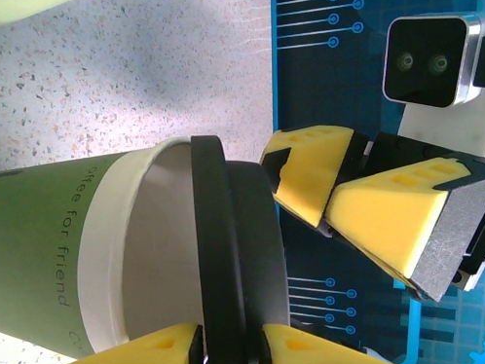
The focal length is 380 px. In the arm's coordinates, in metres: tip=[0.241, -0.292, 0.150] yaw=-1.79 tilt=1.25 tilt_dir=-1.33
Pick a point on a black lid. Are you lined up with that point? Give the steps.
Black lid: pixel (225, 263)
Where the gripper would land, going straight down: (26, 310)
Gap right in the picture ≈ -0.008 m (measured parallel to the ground, though from here the point appears right of the landing spot)
Gap up in the picture ≈ 0.022 m
Picture right, in the arm's axes = (cos(yaw), sin(yaw)) = (cos(-1.79), sin(-1.79)) = (-0.217, -0.976)
Picture up, in the arm's axes = (-sin(yaw), cos(yaw)) = (0.976, -0.217)
Move = gap right * picture right + gap up * picture up = -0.008 * (-0.217, -0.976) + 0.022 * (0.976, -0.217) = (0.023, 0.003) m
New position = tip + move = (0.241, -0.292) + (0.023, 0.003) = (0.264, -0.289) m
Length of the move = sqrt(0.023^2 + 0.003^2) = 0.023 m
Lined up (within 0.02 m)? 0.023 >= 0.02, so no
